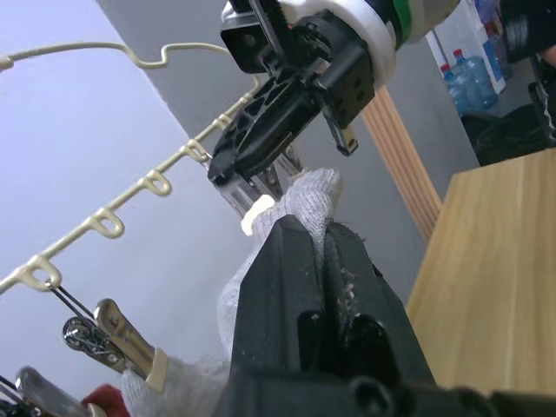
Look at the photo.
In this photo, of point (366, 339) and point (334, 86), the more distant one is point (334, 86).
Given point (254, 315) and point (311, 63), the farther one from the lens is point (311, 63).
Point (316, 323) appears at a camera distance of 6 cm.
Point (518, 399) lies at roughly 5 cm from the camera.
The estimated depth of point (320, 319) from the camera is 6 cm.
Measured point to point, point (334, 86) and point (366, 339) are 12 cm apart.
